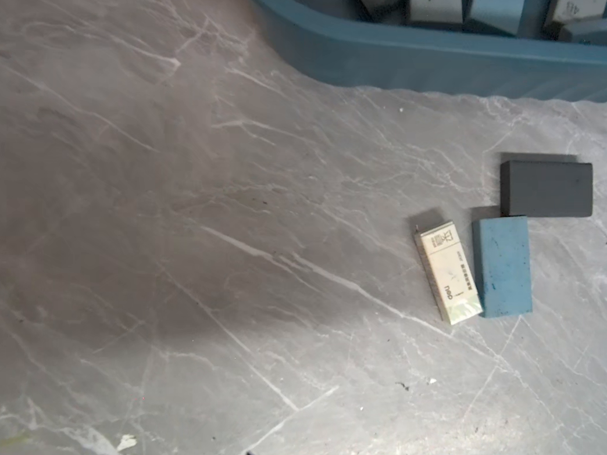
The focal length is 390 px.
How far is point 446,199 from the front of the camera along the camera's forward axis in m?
0.180

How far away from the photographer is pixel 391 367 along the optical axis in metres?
0.176

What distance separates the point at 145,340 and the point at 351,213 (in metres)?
0.102

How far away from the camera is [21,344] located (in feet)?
0.600

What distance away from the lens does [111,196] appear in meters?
0.185

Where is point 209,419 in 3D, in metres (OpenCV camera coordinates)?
(-0.039, 0.079, 0.178)

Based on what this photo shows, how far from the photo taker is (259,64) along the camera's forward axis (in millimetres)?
188

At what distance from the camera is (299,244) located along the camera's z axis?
0.181m

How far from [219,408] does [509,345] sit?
0.455 feet

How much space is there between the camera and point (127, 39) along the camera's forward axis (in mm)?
190

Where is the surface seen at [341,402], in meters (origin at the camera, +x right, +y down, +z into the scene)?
(0.018, 0.076, 0.176)

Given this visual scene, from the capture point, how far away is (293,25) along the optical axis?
0.399 feet

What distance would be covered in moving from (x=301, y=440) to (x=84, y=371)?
0.311 feet

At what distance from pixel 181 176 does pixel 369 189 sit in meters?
0.081

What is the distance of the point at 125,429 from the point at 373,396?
0.348 feet

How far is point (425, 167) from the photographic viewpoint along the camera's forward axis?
182 millimetres

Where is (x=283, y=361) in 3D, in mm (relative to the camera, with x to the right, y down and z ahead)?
(-8, 57, 178)

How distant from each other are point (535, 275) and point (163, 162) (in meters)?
0.180
